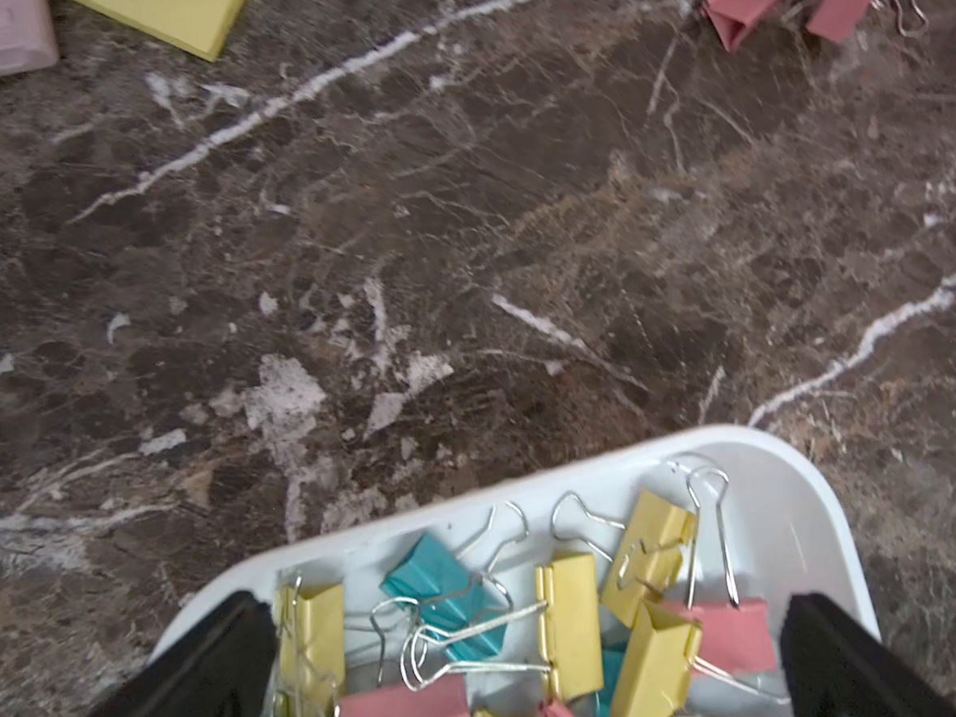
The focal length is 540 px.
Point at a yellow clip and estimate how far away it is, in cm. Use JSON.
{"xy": [665, 639], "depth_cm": 21.1}
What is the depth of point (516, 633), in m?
0.238
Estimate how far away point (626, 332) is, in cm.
26.3
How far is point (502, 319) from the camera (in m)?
0.256
